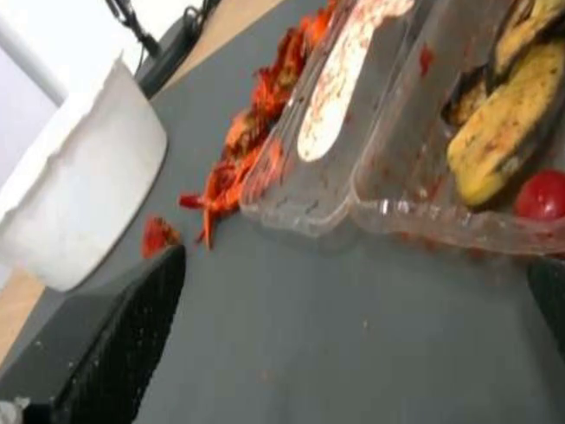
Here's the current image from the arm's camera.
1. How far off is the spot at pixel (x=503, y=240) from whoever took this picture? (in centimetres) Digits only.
14.4
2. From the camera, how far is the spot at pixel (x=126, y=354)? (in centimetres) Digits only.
9.4
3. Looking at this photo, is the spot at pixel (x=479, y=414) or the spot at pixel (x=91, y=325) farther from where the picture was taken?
spot at pixel (x=479, y=414)
